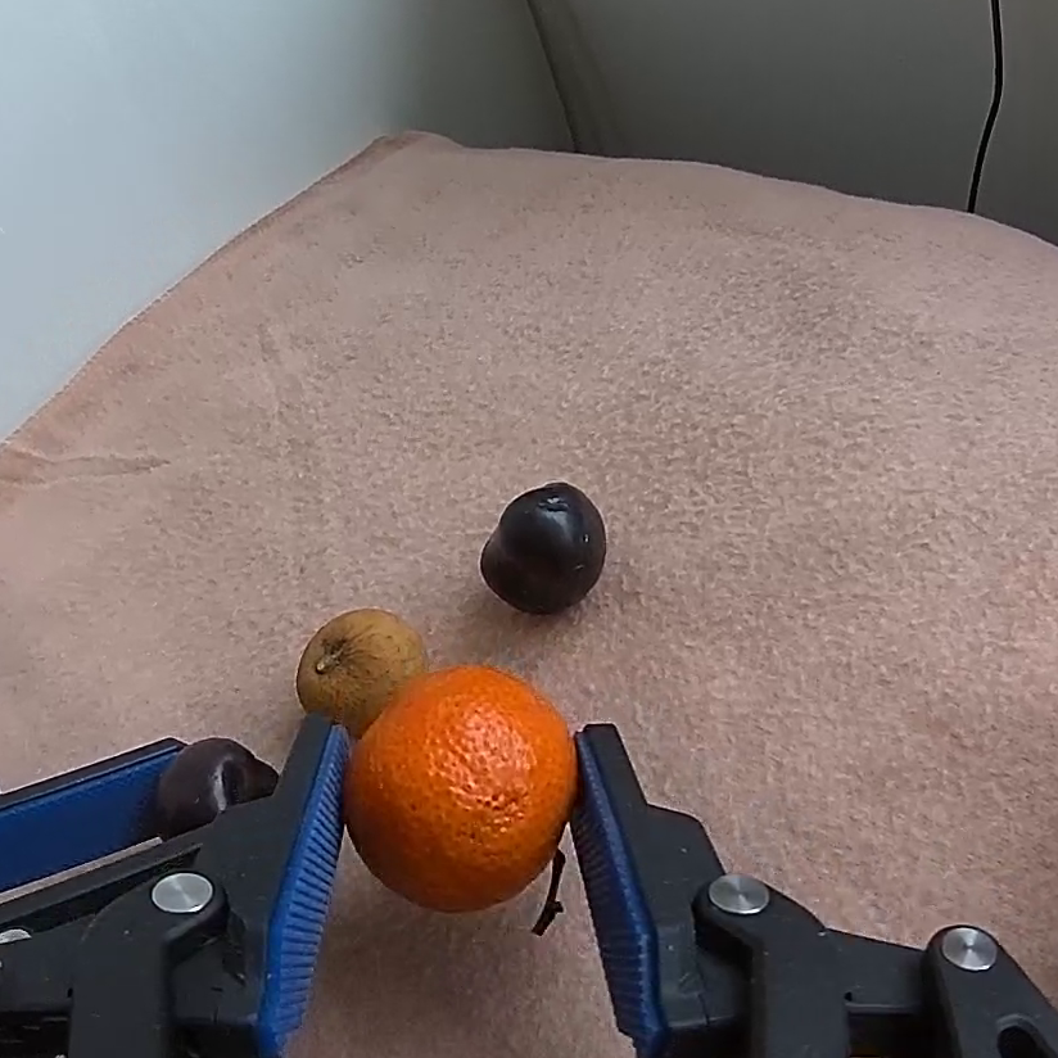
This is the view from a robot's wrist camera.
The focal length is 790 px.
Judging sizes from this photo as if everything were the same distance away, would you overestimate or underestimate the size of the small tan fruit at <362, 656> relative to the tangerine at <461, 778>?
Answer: Underestimate.
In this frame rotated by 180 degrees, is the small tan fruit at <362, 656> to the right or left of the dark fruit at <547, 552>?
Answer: Right.
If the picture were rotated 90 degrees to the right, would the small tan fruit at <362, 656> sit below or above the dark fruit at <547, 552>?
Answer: Above.
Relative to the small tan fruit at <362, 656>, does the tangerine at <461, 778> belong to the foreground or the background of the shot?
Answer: The foreground.
